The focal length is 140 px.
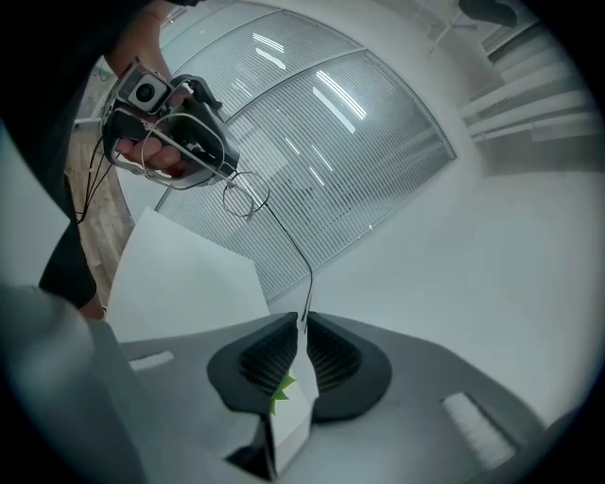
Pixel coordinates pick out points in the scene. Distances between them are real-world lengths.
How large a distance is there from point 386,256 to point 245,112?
110.7cm

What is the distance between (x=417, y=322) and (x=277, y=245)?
799 mm

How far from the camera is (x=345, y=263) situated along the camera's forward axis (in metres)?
0.719

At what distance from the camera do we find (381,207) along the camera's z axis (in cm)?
71.7

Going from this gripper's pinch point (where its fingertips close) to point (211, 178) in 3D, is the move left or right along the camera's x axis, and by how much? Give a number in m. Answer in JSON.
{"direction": "left", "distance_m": 0.074}

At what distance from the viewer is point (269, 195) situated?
0.726 metres

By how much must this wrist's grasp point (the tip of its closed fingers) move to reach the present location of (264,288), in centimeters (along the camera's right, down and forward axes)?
(-22.3, 23.8, 71.9)

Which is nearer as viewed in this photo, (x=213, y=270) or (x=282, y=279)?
(x=213, y=270)

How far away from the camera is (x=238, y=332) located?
0.218ft

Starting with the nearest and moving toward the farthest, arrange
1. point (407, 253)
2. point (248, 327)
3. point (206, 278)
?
point (248, 327) < point (206, 278) < point (407, 253)

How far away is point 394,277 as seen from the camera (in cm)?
60.4

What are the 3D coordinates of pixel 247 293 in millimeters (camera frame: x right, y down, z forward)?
(-255, 245, 617)

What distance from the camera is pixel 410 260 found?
595mm

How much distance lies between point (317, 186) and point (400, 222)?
1.567 feet

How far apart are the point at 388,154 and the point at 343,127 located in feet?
0.964

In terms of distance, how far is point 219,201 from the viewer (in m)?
0.744

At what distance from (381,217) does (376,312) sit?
491 millimetres

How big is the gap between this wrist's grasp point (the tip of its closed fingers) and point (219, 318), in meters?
0.469

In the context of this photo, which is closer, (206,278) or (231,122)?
(206,278)

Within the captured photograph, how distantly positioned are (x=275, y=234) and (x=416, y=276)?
29.23 inches

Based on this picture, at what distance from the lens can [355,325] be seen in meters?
0.076

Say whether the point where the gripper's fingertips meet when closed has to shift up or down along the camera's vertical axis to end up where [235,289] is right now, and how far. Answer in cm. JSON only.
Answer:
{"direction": "down", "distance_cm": 16.0}

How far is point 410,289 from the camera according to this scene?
1.824ft

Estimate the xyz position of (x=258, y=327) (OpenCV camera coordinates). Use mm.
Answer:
(-26, 52, 75)

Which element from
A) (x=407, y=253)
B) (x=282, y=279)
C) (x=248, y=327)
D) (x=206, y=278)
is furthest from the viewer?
(x=282, y=279)

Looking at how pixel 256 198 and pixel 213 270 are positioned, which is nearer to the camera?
pixel 213 270

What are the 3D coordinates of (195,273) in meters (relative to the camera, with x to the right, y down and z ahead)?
(-0.376, 0.116, 0.429)
